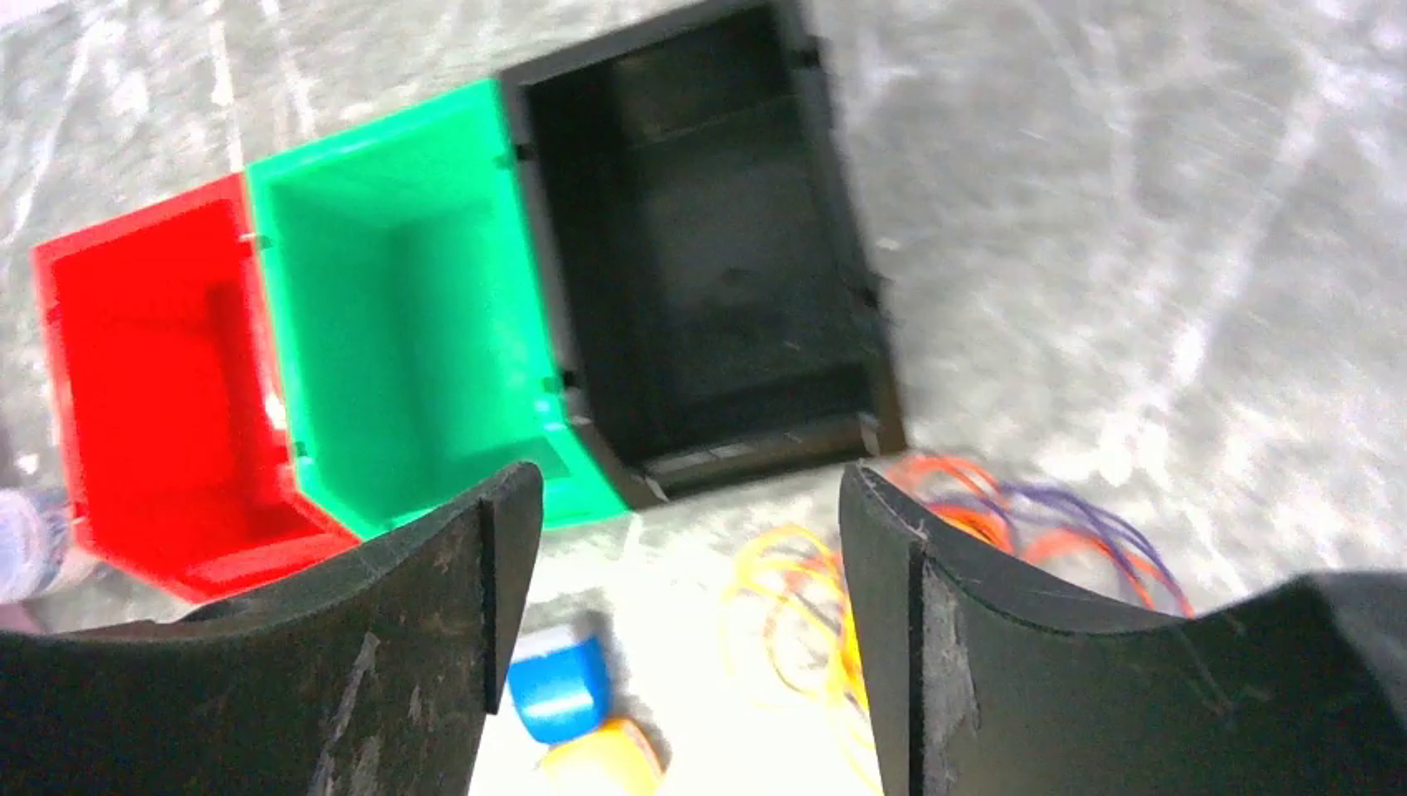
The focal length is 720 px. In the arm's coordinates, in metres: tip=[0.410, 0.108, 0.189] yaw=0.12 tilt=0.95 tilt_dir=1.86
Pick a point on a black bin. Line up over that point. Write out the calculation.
Black bin: at (710, 282)
Spot straight below the gripper: (786, 461)
Gap right in the picture ≈ -0.040 m
Gap up in the picture ≈ 0.081 m
Picture right, in the arm's axes = (cos(yaw), sin(yaw)) = (cos(0.12), sin(0.12)) = (0.993, 0.120)
Picture up, in the arm's axes = (-sin(yaw), cos(yaw)) = (-0.120, 0.993)
Move = gap right × picture right + gap up × picture up = -0.040 × (0.993, 0.120) + 0.081 × (-0.120, 0.993) = (-0.049, 0.076) m
New position = tip + move = (0.410, 0.108) + (-0.049, 0.076) = (0.361, 0.184) m
Distance to move = √((-0.049)² + 0.076²) = 0.090 m
Lined up before moving (within 0.02 m)? 0.090 ≥ 0.02, so no
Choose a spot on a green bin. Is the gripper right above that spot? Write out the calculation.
Green bin: at (422, 385)
Spot straight below the gripper: (786, 461)
Gap right in the picture ≈ -0.190 m
Gap up in the picture ≈ 0.035 m
Picture right, in the arm's axes = (cos(yaw), sin(yaw)) = (cos(0.12), sin(0.12)) = (0.993, 0.120)
Picture up, in the arm's axes = (-sin(yaw), cos(yaw)) = (-0.120, 0.993)
Move = gap right × picture right + gap up × picture up = -0.190 × (0.993, 0.120) + 0.035 × (-0.120, 0.993) = (-0.193, 0.012) m
New position = tip + move = (0.410, 0.108) + (-0.193, 0.012) = (0.217, 0.120) m
Distance to move = √((-0.193)² + 0.012²) = 0.193 m
Lined up (within 0.02 m)? 0.193 ≥ 0.02, so no
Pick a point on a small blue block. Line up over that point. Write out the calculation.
Small blue block: at (559, 680)
Spot straight below the gripper: (786, 461)
Gap right in the picture ≈ -0.105 m
Gap up in the picture ≈ -0.101 m
Picture right, in the arm's axes = (cos(yaw), sin(yaw)) = (cos(0.12), sin(0.12)) = (0.993, 0.120)
Picture up, in the arm's axes = (-sin(yaw), cos(yaw)) = (-0.120, 0.993)
Move = gap right × picture right + gap up × picture up = -0.105 × (0.993, 0.120) + (-0.101) × (-0.120, 0.993) = (-0.092, -0.113) m
New position = tip + move = (0.410, 0.108) + (-0.092, -0.113) = (0.318, -0.005) m
Distance to move = √((-0.092)² + (-0.113)²) = 0.146 m
Lined up before moving (within 0.02 m)? 0.146 ≥ 0.02, so no
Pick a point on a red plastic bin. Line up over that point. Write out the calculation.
Red plastic bin: at (193, 513)
Spot straight below the gripper: (786, 461)
Gap right in the picture ≈ -0.298 m
Gap up in the picture ≈ -0.030 m
Picture right, in the arm's axes = (cos(yaw), sin(yaw)) = (cos(0.12), sin(0.12)) = (0.993, 0.120)
Picture up, in the arm's axes = (-sin(yaw), cos(yaw)) = (-0.120, 0.993)
Move = gap right × picture right + gap up × picture up = -0.298 × (0.993, 0.120) + (-0.030) × (-0.120, 0.993) = (-0.292, -0.066) m
New position = tip + move = (0.410, 0.108) + (-0.292, -0.066) = (0.118, 0.042) m
Distance to move = √((-0.292)² + (-0.066)²) = 0.299 m
Lined up before moving (within 0.02 m)? 0.299 ≥ 0.02, so no
